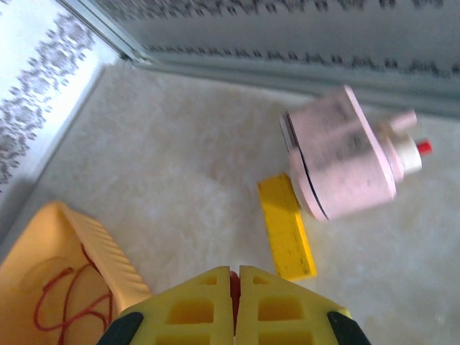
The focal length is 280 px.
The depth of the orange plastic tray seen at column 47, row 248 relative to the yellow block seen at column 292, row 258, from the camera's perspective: farther.
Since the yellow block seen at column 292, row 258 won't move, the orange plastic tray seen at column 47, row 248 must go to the right in the image to meet it.
